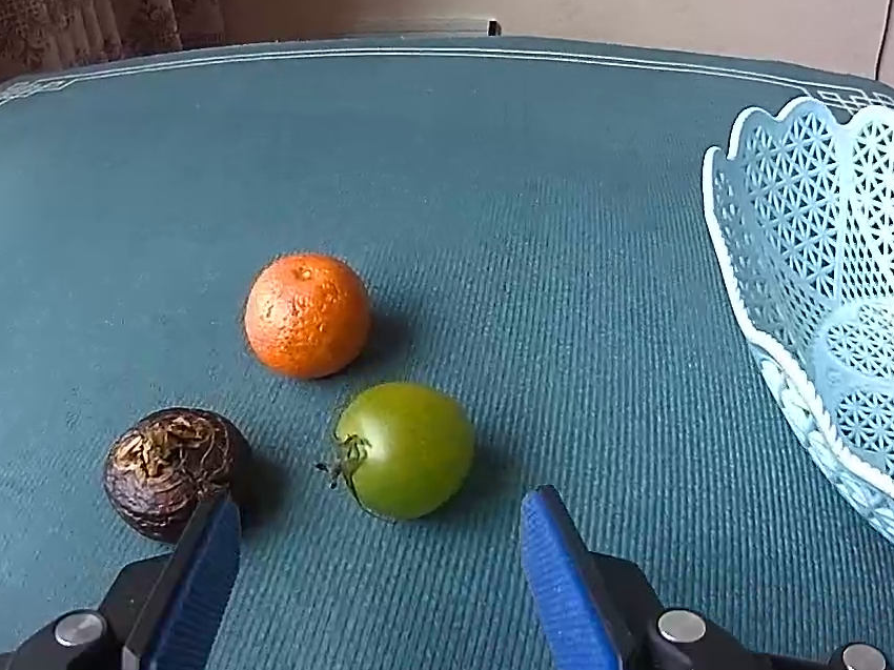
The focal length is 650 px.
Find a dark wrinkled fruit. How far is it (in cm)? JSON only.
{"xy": [173, 457], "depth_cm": 16.0}
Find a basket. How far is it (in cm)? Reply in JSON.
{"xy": [827, 219], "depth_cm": 20.6}
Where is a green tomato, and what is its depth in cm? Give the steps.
Location: (406, 438)
Opposite edges: (372, 387), (438, 507)
Size in the image = sqrt((438 - 372)^2 + (507 - 387)^2) = 137 px
True size ≈ 3.4 cm
Depth = focal length * true size / size in the image = 650 * 3.4 / 137 = 16.1 cm
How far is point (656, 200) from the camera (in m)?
0.26
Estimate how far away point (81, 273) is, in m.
0.26
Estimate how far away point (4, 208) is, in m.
0.31
